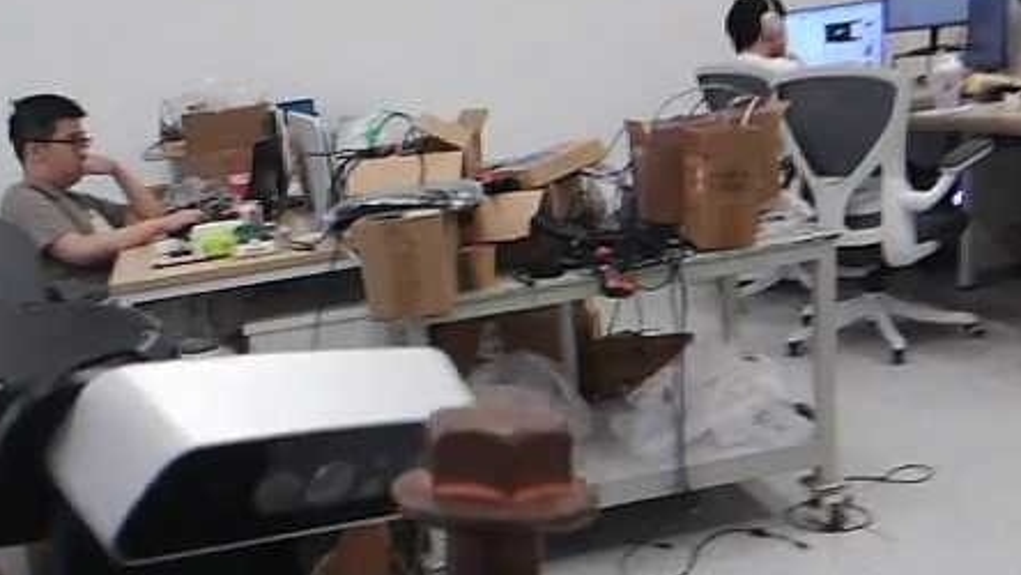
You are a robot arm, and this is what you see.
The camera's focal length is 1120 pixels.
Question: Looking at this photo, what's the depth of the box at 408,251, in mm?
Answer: roughly 2195 millimeters

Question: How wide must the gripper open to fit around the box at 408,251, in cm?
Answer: roughly 18.9 centimeters

